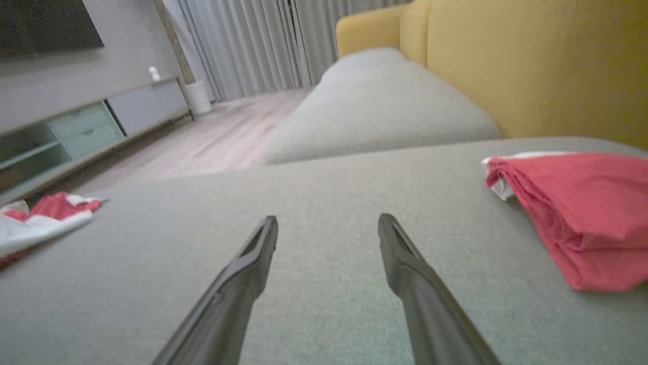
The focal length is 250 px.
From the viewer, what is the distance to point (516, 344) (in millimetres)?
141

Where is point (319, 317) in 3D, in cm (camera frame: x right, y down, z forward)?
(-0.4, 8.1, 17.5)

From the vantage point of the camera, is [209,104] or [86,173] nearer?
[86,173]

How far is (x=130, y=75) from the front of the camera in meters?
2.492

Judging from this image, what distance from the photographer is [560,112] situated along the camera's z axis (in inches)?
17.09

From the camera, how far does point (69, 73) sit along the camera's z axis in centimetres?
193.5

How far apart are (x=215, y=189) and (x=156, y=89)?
272.7 centimetres

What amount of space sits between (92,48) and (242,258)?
309.5 cm

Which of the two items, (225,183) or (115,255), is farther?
(225,183)

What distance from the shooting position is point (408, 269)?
0.079 meters

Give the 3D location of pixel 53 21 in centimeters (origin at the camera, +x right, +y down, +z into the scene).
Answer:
(-207.7, -139.4, 174.5)

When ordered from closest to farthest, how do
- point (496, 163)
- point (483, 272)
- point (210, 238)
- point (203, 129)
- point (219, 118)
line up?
point (483, 272), point (496, 163), point (210, 238), point (203, 129), point (219, 118)

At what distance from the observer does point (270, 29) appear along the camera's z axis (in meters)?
3.226

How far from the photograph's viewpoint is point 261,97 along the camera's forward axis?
135.62 inches

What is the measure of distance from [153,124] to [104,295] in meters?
2.688

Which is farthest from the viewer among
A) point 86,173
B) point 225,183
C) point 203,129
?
point 203,129

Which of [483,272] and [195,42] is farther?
[195,42]

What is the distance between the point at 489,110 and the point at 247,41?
3.683 metres

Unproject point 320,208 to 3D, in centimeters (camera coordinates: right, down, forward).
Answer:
(-0.4, 0.6, 27.7)

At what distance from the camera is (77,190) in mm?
1689

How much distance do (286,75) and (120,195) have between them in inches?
140.65

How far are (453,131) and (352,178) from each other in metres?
0.325

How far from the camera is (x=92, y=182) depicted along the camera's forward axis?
177.7cm
